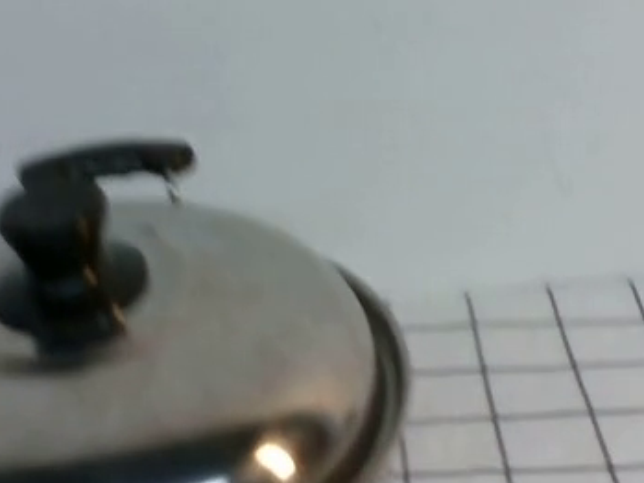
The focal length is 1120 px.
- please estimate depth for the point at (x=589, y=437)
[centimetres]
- 52.4 cm.
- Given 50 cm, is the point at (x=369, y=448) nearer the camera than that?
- Yes.
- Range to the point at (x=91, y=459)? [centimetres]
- 31.7 cm.
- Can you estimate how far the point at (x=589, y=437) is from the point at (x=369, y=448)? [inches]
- 8.0 in.
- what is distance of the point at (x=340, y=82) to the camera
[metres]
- 0.558 m.
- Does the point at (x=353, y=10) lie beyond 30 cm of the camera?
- Yes.
